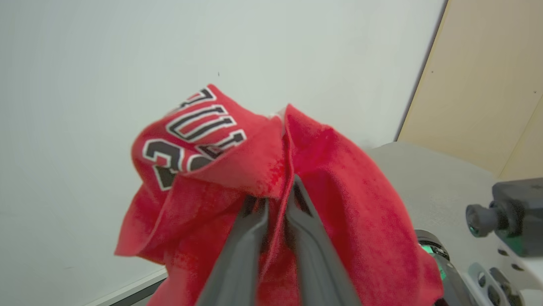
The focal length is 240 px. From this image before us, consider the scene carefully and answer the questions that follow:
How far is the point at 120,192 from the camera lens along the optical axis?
0.497m

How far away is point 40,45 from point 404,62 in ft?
4.071

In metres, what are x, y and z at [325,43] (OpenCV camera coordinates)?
(0.175, -0.356, 0.799)

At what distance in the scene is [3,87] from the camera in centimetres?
32.6

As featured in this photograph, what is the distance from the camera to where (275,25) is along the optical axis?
25.07 inches

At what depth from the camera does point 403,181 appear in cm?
84.7

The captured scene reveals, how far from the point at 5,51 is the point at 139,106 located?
197 mm

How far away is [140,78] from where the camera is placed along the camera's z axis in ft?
1.491

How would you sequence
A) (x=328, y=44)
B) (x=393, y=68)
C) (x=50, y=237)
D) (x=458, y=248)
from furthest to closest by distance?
(x=393, y=68)
(x=328, y=44)
(x=458, y=248)
(x=50, y=237)

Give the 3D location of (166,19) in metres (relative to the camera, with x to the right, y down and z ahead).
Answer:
(-0.196, -0.249, 0.451)

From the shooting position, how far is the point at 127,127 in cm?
46.7

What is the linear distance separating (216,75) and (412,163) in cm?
81.3

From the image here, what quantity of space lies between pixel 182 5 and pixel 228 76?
0.172 meters

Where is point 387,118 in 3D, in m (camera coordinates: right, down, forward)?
(0.618, -0.184, 1.295)

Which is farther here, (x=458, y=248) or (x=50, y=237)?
(x=458, y=248)

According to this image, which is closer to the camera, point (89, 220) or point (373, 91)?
point (89, 220)

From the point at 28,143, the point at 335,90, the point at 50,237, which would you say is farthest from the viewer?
the point at 335,90

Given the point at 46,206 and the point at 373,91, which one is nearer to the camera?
the point at 46,206

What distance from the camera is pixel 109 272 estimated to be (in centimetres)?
53.9

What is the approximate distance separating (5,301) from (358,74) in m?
1.212

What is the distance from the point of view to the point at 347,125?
1113mm

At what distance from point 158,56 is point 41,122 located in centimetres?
22.4

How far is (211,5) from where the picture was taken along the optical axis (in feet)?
1.648
